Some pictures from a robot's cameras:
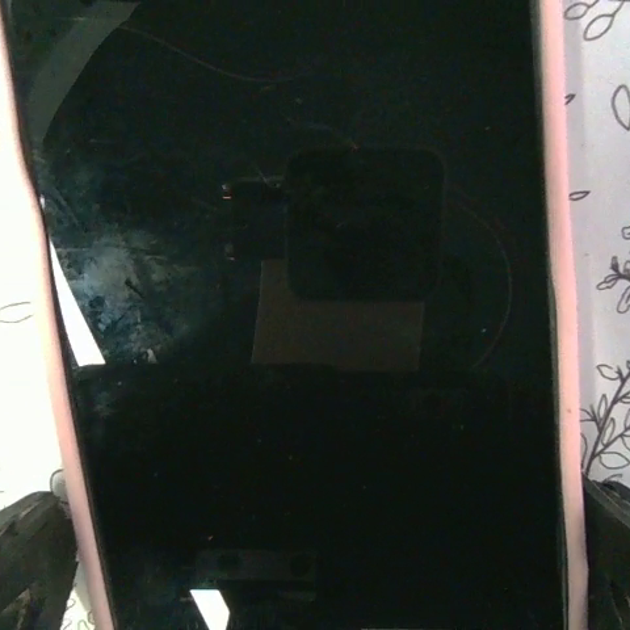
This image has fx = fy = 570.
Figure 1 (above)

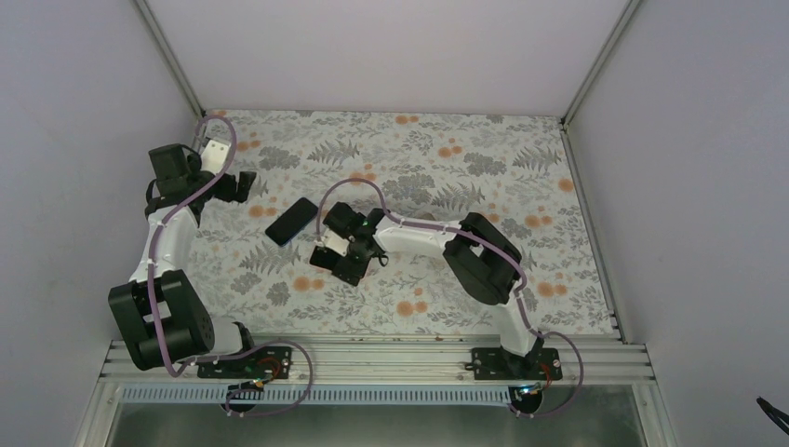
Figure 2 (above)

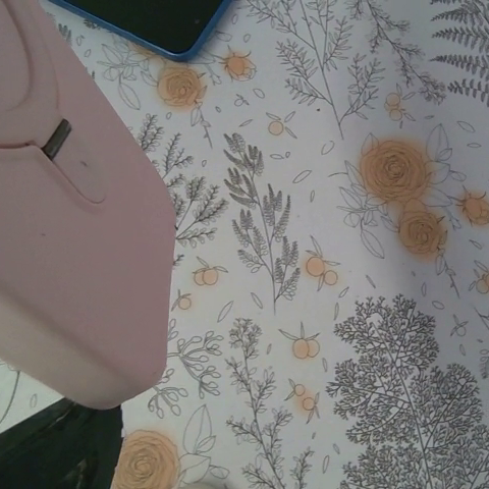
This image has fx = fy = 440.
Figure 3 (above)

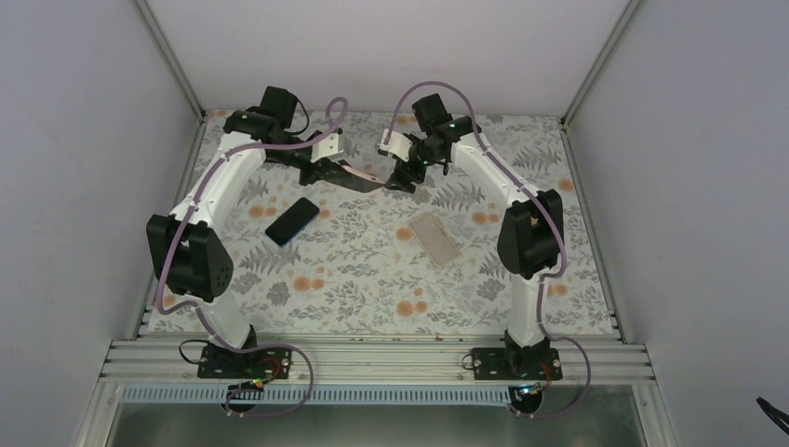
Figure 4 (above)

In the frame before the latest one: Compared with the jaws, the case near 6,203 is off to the left.
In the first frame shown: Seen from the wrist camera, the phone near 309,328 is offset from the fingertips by 3 mm to the left.
